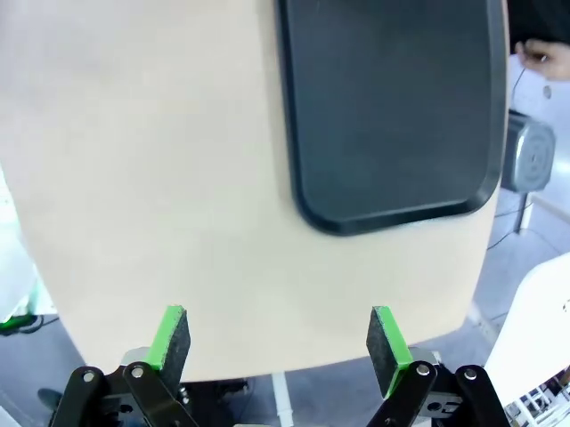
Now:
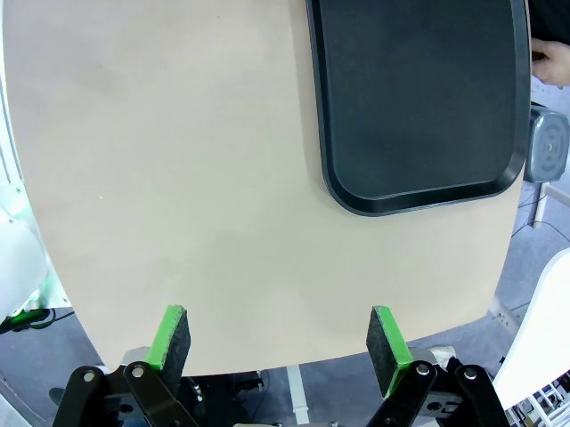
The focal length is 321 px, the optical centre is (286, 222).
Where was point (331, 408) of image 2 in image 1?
[317, 411]
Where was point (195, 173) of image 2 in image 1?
[171, 195]
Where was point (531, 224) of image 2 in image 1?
[516, 231]
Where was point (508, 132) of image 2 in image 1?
[482, 152]
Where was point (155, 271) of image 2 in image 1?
[135, 286]
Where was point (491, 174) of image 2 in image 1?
[463, 195]
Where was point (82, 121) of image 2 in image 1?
[64, 143]
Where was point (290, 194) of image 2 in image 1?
[262, 215]
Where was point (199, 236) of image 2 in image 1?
[176, 253]
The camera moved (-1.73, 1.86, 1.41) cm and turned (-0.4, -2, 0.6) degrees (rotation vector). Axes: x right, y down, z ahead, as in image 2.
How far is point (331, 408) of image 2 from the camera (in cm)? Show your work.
Same point in image 1: (317, 411)
Lens distortion: too large to triangulate
Depth ≈ 188.1 cm
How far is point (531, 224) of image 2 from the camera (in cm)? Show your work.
Same point in image 1: (516, 231)
Lens distortion: too large to triangulate
Depth ≈ 146.7 cm
